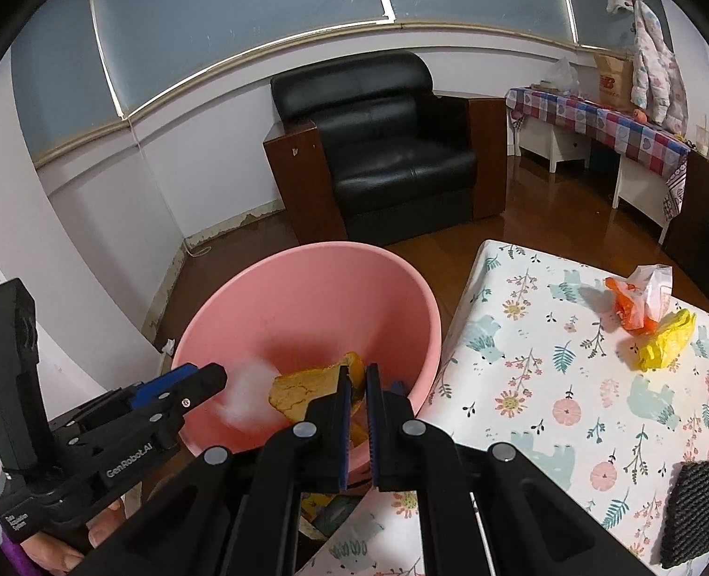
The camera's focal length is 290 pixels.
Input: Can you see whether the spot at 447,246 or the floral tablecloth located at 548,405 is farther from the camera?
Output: The spot at 447,246.
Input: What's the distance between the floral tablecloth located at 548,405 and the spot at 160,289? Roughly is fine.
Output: 1.58 meters.
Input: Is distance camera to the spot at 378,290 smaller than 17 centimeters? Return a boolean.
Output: False
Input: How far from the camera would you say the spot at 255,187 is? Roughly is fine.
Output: 1.57 meters.
